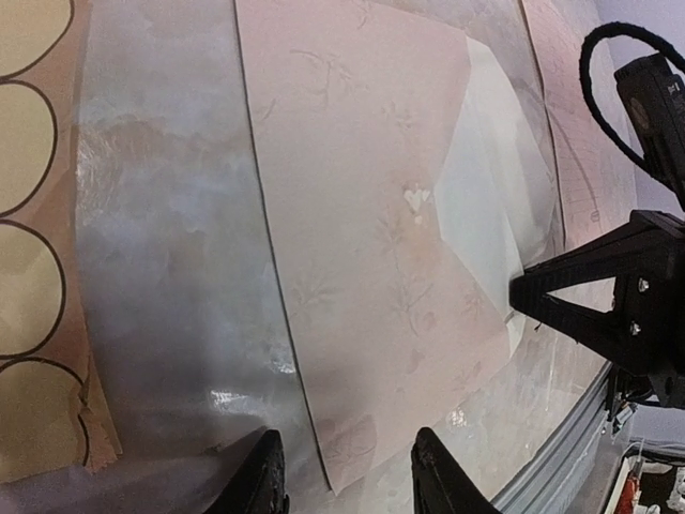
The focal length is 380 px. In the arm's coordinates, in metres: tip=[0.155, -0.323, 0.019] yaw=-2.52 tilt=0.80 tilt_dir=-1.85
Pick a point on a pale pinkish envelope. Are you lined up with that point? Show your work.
Pale pinkish envelope: pixel (358, 82)
Where the gripper would land if lowered vertically: (319, 428)
Offset right in the image ≈ 0.017 m
Offset up in the image ≈ 0.107 m
Image right, in the arm's axes = (cos(yaw), sin(yaw)) = (cos(-2.52), sin(-2.52)) = (-0.813, -0.582)
Image up, in the arm's axes = (-sin(yaw), cos(yaw)) = (0.582, -0.813)
Move = offset right × image right + offset up × image up = 0.017 × (-0.813, -0.582) + 0.107 × (0.582, -0.813) = (0.048, -0.097) m
New position = tip + move = (0.155, -0.323) + (0.048, -0.097) = (0.203, -0.420) m
Length of the move = √(0.048² + (-0.097)²) = 0.108 m
Lined up (within 0.02 m)? 0.108 ≥ 0.02, so no
